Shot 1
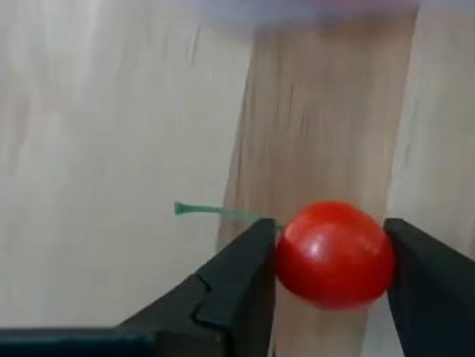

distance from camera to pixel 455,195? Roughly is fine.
Around 11 cm

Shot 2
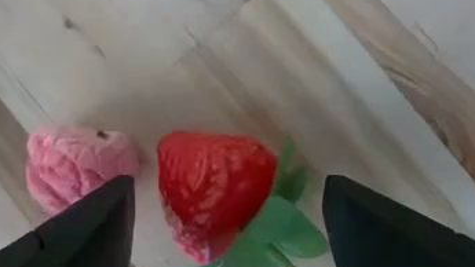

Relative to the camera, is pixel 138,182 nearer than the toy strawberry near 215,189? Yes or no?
No

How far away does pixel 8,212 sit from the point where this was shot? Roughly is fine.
Around 13 cm

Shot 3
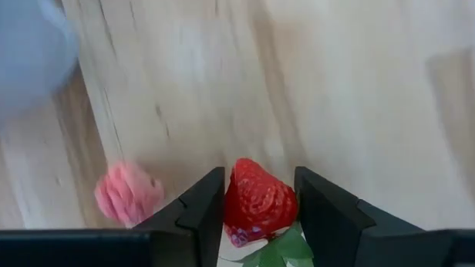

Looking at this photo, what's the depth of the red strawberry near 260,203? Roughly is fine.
Around 9 cm

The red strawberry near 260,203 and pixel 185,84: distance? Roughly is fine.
Around 7 cm

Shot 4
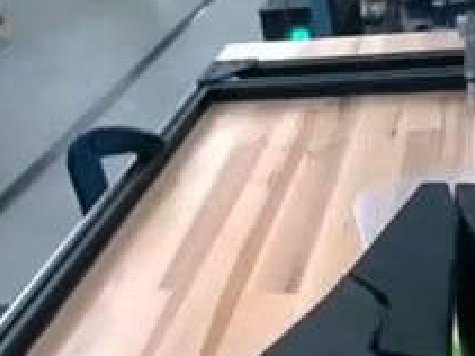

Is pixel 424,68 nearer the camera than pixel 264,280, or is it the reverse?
Pixel 264,280

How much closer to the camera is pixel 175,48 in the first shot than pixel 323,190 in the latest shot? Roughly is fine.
53 cm

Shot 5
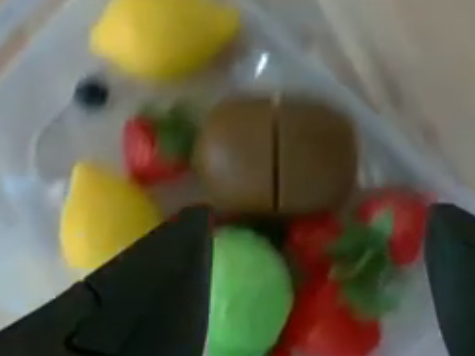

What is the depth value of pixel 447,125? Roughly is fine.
Around 27 cm

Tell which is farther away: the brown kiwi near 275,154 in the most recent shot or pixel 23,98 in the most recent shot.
Pixel 23,98 in the most recent shot

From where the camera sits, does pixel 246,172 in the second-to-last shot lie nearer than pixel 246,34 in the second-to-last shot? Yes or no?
Yes

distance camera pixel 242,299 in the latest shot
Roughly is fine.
Around 23 cm

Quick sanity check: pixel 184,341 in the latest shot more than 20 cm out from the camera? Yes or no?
No

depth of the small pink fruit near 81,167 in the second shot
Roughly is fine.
Around 10 cm

